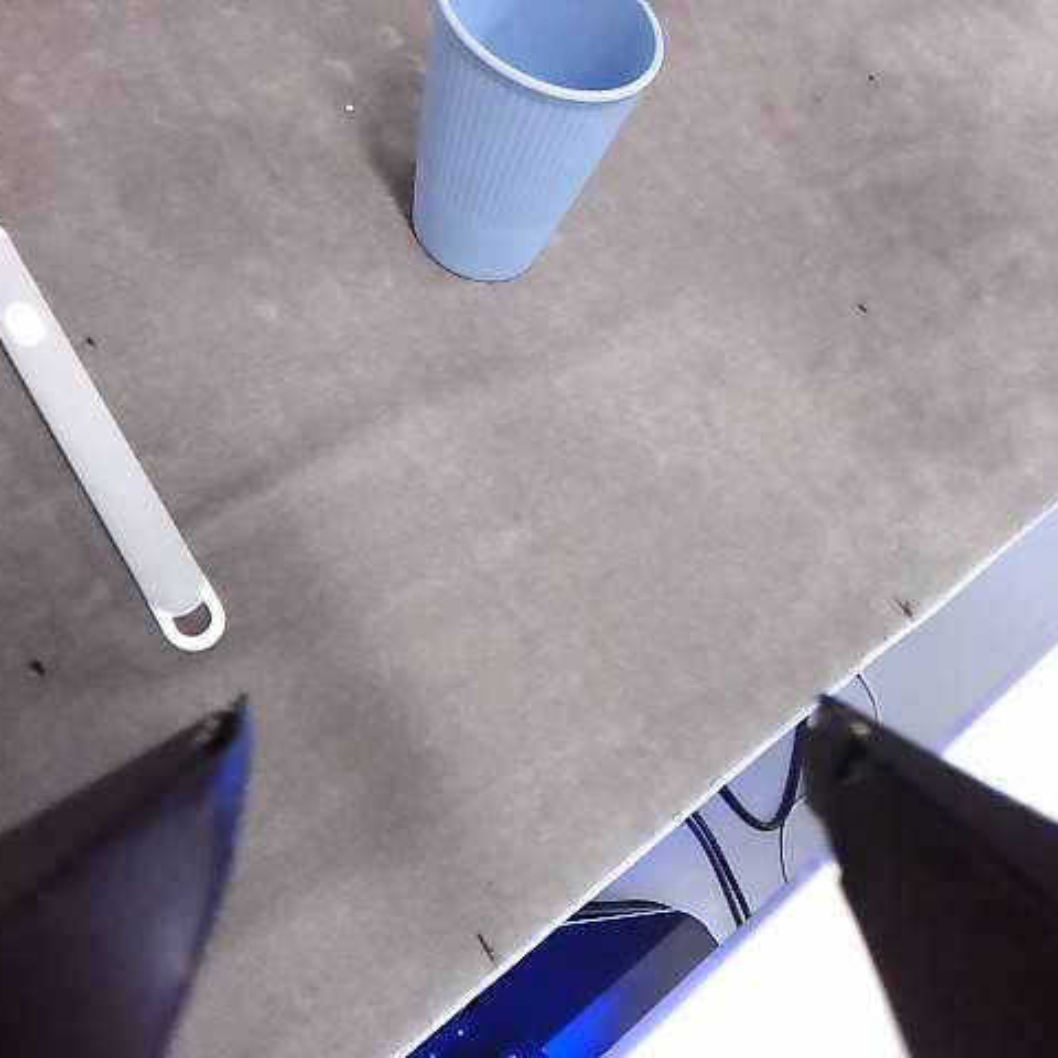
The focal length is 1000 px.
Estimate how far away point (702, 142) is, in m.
0.51
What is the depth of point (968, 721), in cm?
39.8
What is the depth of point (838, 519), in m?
0.42
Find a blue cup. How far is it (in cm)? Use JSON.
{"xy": [486, 181], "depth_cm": 35.9}
